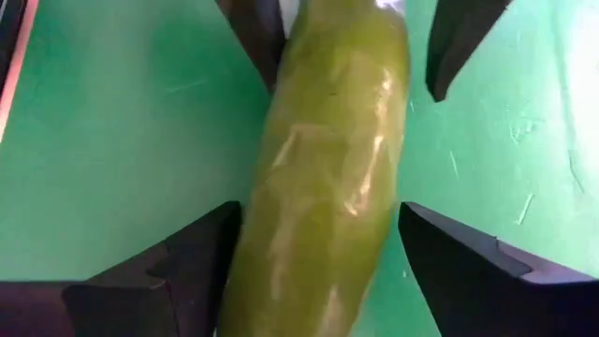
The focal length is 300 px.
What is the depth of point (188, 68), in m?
0.12
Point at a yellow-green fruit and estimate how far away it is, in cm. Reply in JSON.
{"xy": [321, 209], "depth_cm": 8.0}
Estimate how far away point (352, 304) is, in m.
0.08
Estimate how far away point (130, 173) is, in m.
0.11
